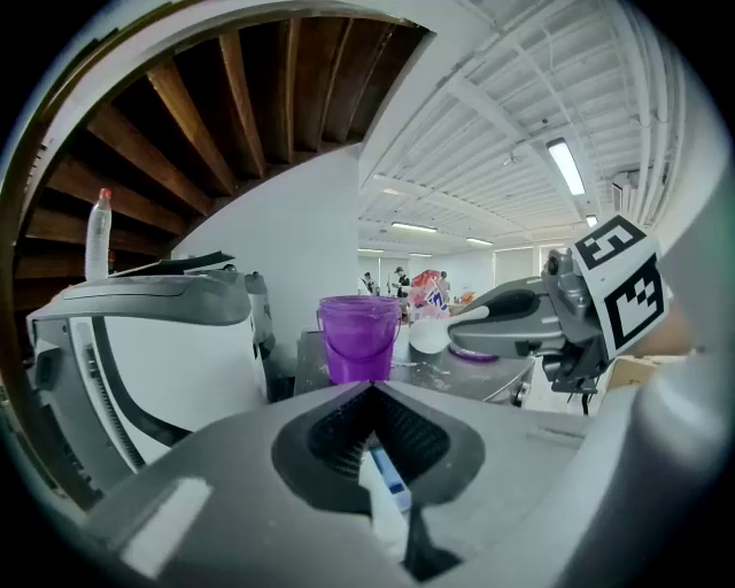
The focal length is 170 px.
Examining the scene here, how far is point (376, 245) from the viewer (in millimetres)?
4672

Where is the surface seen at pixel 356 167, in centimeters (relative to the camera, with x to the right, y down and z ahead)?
(-11.8, -128.3, 149.7)

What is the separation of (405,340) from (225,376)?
51.3 cm

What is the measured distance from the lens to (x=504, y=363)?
370 millimetres

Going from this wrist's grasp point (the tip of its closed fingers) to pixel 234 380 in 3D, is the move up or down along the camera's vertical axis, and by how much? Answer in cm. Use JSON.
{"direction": "down", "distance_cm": 13.4}

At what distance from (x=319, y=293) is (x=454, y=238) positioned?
4.297 meters

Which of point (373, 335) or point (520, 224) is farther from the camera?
point (520, 224)

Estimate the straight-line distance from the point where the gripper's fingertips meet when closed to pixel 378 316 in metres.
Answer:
0.174

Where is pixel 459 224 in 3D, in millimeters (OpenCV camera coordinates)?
(2216, -1721, 3747)

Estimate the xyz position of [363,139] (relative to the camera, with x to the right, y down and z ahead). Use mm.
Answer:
(-49, -1559, 1385)

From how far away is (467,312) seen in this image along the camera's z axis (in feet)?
0.544

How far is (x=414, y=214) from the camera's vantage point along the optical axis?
3.458 metres

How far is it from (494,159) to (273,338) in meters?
2.952

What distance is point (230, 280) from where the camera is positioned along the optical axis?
1.195ft

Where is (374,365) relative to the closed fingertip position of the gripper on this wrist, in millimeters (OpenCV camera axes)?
(4, 76, 194)

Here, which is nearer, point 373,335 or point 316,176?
point 373,335

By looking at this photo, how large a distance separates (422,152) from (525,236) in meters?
4.097

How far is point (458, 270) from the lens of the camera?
5.256m

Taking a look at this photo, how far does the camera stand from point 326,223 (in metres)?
1.468

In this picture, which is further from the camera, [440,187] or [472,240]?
[472,240]

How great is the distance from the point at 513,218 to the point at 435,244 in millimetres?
2206

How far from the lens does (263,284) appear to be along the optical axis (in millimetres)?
1057

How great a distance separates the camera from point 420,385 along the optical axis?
310mm

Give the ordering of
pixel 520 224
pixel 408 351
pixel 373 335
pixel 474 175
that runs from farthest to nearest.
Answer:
pixel 520 224, pixel 474 175, pixel 408 351, pixel 373 335

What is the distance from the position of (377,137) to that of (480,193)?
212.7 centimetres

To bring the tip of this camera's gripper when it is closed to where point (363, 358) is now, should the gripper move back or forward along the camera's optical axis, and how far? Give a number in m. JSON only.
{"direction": "forward", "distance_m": 0.185}

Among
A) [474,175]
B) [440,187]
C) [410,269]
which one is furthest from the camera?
[410,269]
